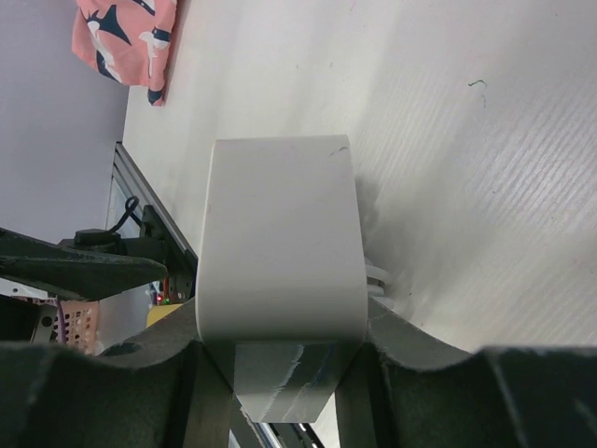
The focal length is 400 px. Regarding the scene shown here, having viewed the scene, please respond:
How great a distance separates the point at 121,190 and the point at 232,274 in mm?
756

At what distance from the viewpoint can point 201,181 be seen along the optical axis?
1.655 ft

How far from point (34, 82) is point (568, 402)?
0.804 metres

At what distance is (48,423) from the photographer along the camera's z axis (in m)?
0.035

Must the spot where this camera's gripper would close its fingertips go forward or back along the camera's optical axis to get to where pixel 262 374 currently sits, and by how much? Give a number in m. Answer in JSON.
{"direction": "back", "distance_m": 0.047}

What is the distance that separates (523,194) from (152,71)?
1.666ft

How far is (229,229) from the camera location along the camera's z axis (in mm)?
87

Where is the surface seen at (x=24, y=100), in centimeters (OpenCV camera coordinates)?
(-45.4, -20.5, 65.1)

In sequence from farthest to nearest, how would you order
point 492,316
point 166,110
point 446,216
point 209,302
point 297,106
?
point 166,110 → point 297,106 → point 446,216 → point 492,316 → point 209,302

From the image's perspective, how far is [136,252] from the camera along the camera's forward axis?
53.8cm

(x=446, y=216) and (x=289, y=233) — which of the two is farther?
(x=446, y=216)

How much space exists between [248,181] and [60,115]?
29.52 inches

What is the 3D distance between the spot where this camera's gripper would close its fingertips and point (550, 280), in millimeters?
147

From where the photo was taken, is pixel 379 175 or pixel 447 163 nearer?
pixel 447 163

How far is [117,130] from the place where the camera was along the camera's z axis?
76.7cm

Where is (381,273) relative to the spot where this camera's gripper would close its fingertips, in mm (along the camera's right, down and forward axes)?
(60, 15, 118)

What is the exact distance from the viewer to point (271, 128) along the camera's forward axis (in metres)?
0.384

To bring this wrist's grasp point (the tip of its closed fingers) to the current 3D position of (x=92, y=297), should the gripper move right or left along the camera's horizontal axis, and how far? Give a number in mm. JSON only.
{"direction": "left", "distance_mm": 108}

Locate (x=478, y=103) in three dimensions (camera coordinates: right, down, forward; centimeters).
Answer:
(10.2, -6.9, 23.2)

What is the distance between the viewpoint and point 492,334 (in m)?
0.232

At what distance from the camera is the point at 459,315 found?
24.7 cm

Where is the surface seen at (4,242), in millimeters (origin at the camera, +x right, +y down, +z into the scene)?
(-142, 9, 189)

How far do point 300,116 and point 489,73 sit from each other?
16.3 cm

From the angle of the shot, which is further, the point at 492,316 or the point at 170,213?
the point at 170,213

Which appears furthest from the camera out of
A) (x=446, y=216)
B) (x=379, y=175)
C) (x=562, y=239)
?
(x=379, y=175)

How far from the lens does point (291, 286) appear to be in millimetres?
81

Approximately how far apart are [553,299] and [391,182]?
11.9 cm
